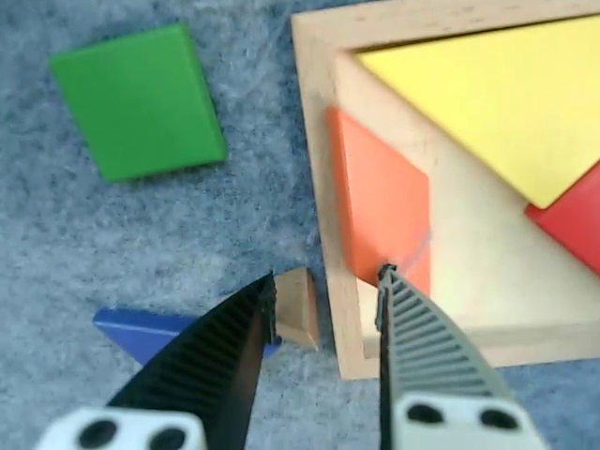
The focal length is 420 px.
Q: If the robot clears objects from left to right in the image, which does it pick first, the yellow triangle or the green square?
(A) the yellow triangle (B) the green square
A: B
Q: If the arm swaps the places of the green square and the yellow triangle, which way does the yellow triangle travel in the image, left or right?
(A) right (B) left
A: B
